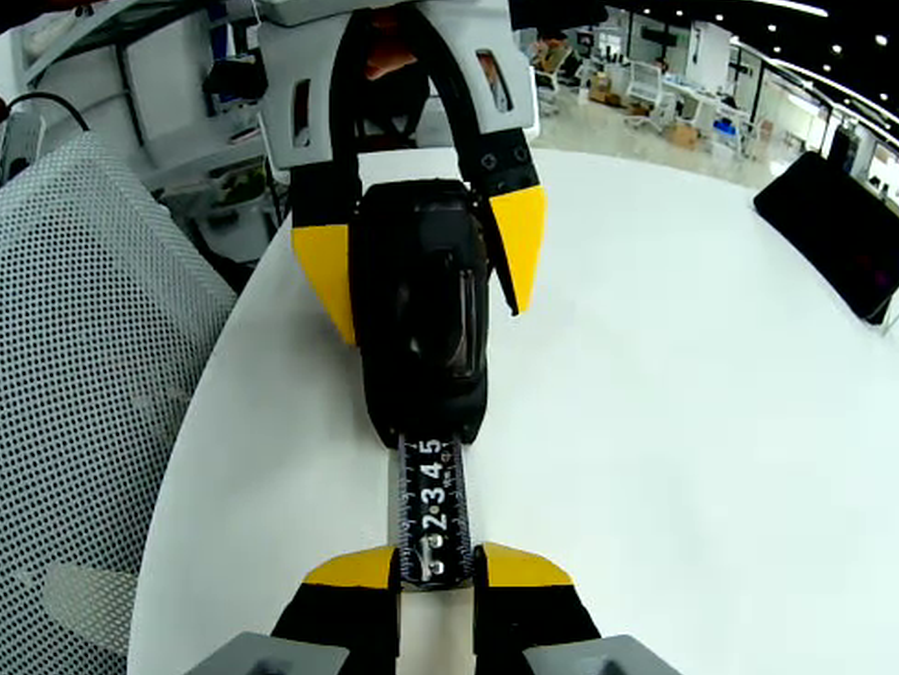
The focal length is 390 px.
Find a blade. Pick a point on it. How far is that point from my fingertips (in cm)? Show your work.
Where the fingertips would meet: at (449, 532), depth: about 12.5 cm
Blade: at (434, 504), depth: about 12.8 cm
Ahead = object depth - fingertip depth = 12.8 - 12.5 = 0.3 cm
Right of the fingertips: about -0.5 cm
Down from the fingertips: about -1.0 cm
Straight-line distance = sqrt(ahead^2 + right^2 + down^2) = sqrt(0.3^2 + (-0.5)^2 + (-1.0)^2) = 1.2 cm
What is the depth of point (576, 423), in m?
0.163
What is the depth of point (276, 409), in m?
0.171
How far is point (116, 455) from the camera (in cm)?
14.7
